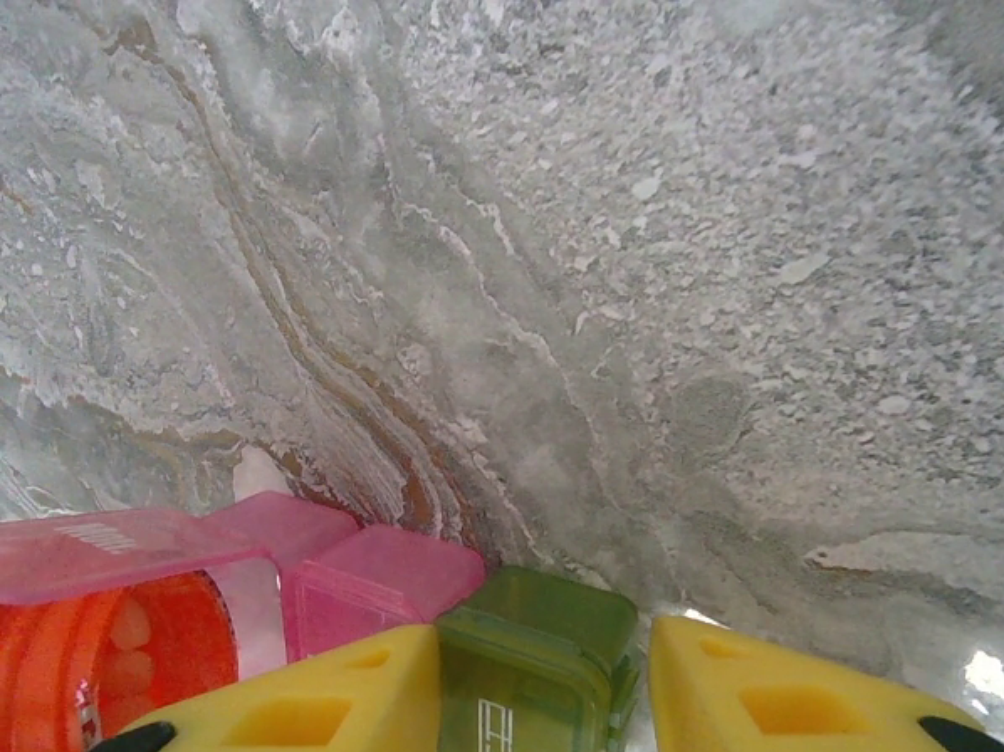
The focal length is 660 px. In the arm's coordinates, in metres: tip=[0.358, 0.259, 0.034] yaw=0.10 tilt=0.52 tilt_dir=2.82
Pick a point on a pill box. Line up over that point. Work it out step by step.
Pill box: at (487, 638)
Where the gripper would land: (546, 651)
Offset right in the image ≈ -0.008 m
Offset up in the image ≈ 0.003 m
Image right, in the arm's axes = (cos(yaw), sin(yaw)) = (cos(0.10), sin(0.10)) = (0.995, 0.100)
Image up, in the arm's axes = (-sin(yaw), cos(yaw)) = (-0.100, 0.995)
Move = offset right · image right + offset up · image up = -0.008 · (0.995, 0.100) + 0.003 · (-0.100, 0.995) = (-0.008, 0.002) m
Goal = tip + move = (0.358, 0.259) + (-0.008, 0.002) = (0.350, 0.261) m
Distance to move = √((-0.008)² + 0.002²) = 0.008 m
Lined up before moving (within 0.02 m)? 0.008 < 0.02, so yes
